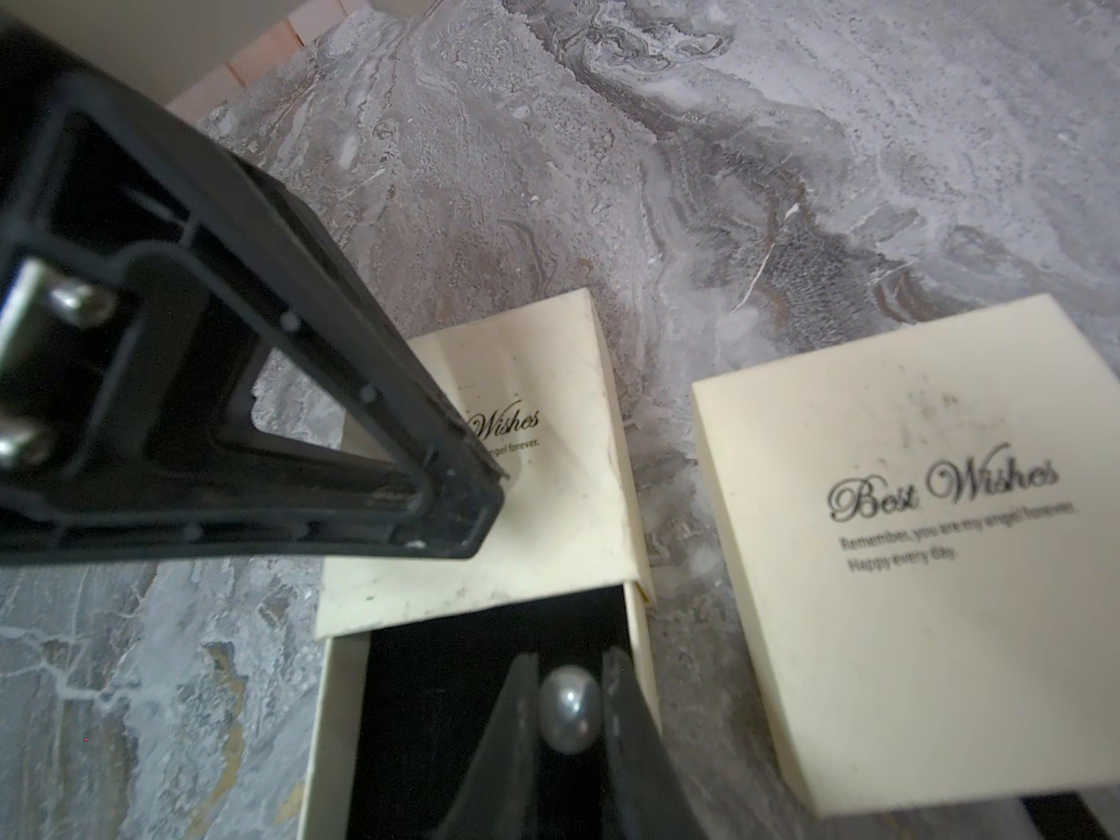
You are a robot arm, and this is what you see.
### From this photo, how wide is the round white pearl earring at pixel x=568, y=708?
approximately 1.0 cm

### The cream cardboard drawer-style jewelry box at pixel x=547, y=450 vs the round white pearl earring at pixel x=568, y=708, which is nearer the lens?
the round white pearl earring

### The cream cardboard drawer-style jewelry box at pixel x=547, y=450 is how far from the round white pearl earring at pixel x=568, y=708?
approximately 5.4 cm

